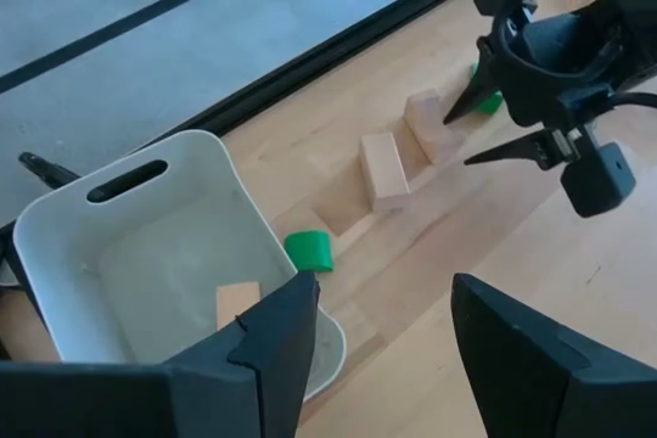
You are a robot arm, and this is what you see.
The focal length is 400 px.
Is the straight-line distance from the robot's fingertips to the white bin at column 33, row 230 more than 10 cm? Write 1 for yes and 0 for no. 1
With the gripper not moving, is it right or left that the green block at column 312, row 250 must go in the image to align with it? Right
